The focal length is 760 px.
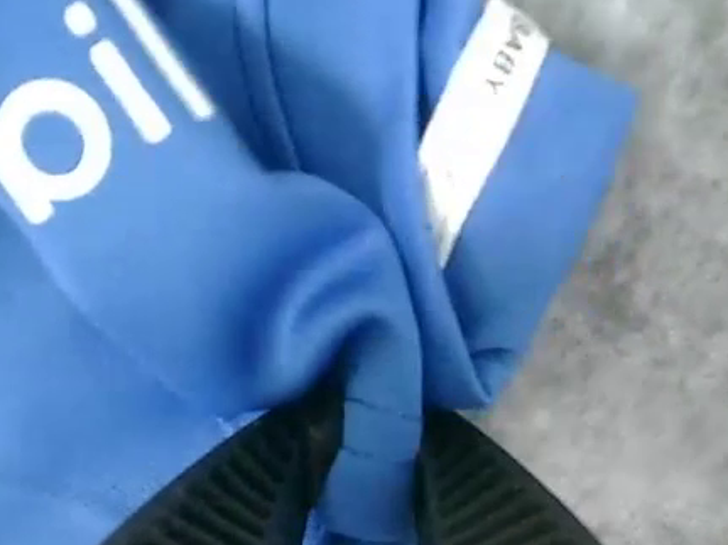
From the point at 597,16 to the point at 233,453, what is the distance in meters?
0.088

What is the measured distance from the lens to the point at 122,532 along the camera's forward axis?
0.300 feet

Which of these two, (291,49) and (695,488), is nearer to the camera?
(291,49)

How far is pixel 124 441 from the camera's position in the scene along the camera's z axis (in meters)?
0.139

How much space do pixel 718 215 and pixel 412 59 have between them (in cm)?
6.2

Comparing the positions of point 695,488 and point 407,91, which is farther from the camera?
point 695,488

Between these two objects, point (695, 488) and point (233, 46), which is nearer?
point (233, 46)

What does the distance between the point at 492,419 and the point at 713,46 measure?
7.7 centimetres

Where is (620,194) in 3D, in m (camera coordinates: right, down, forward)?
(0.045, -0.014, 0.133)

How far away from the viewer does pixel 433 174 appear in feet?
0.387

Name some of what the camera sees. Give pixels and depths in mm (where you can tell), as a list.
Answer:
- blue shirt (112,265)
- white label (473,115): 116 mm

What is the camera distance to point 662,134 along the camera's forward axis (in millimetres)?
129

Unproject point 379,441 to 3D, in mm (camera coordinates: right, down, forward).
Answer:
(2, 26, 119)

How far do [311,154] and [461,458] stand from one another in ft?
0.172

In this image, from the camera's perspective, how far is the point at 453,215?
0.393ft

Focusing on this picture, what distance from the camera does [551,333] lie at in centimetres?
14.2

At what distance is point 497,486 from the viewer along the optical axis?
10.6cm

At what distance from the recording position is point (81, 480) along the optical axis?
0.463 feet
